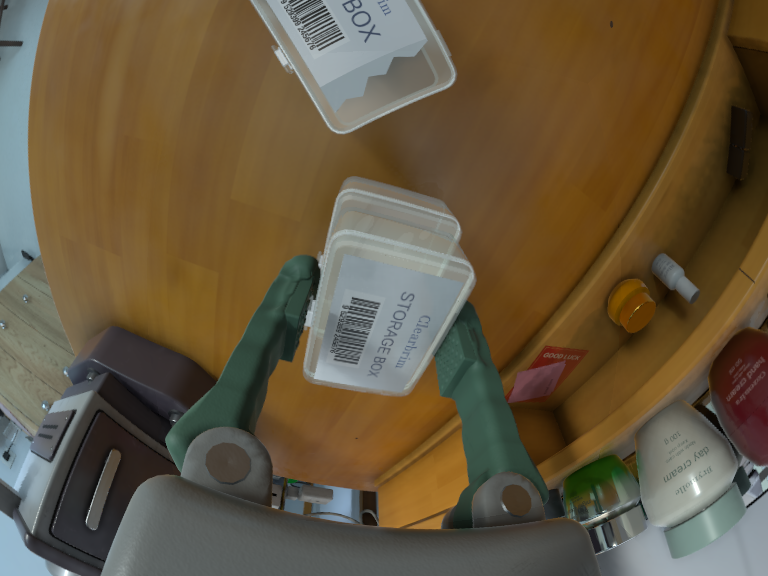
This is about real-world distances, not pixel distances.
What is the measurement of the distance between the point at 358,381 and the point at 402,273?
6.3 cm

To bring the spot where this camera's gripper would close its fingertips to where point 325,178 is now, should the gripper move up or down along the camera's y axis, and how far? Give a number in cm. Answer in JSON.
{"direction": "up", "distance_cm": 6.5}

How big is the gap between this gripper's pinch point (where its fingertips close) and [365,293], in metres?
0.028

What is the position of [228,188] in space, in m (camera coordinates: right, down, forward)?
(-0.086, -0.055, 0.146)

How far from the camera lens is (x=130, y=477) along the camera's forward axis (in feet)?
0.462

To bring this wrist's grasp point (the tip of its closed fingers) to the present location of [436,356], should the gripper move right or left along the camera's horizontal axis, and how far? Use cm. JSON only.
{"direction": "right", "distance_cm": 2.6}

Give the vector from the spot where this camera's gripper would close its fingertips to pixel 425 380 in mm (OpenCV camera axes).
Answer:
(37, 69, 110)

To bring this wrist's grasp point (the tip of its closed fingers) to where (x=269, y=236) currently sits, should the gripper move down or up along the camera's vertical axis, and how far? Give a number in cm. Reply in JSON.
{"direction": "up", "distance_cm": 3.8}

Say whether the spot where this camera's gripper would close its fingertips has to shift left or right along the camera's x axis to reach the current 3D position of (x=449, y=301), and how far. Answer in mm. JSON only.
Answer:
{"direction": "right", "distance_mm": 27}

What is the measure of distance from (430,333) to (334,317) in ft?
0.129

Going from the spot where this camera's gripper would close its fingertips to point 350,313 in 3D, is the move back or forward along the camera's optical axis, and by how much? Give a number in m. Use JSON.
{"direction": "back", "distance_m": 0.022}

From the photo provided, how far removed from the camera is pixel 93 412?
0.450ft

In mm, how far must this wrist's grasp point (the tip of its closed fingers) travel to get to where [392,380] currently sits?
36

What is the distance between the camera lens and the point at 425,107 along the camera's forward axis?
127mm

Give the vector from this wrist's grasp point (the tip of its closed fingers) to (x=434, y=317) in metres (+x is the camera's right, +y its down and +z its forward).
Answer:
(0.022, 0.003, -0.019)

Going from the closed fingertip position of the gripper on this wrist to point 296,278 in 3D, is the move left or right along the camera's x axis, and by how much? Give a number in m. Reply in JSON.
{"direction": "left", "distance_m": 0.031}

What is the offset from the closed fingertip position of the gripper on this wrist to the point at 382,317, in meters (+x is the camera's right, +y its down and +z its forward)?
(0.002, 0.003, -0.020)

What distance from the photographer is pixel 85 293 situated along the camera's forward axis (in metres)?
0.180

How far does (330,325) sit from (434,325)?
4.1 cm

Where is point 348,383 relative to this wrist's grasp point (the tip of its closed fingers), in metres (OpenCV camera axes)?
(-0.015, 0.037, 0.003)
